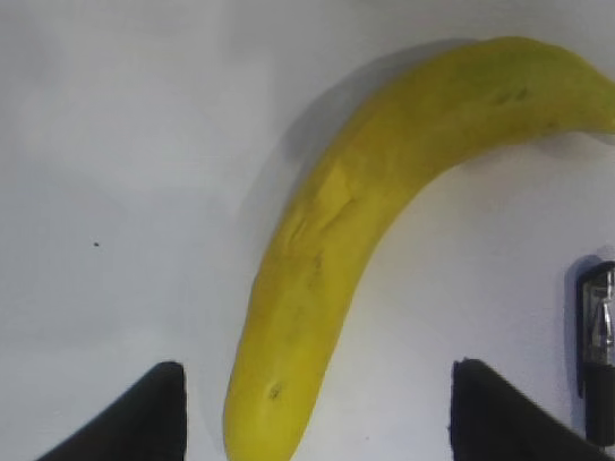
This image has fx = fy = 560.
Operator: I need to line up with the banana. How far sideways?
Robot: Probably 2.3 inches to the right.
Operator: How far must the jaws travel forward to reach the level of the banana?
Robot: Roughly 3.1 inches.
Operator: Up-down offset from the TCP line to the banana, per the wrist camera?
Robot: Approximately 2.3 inches up.
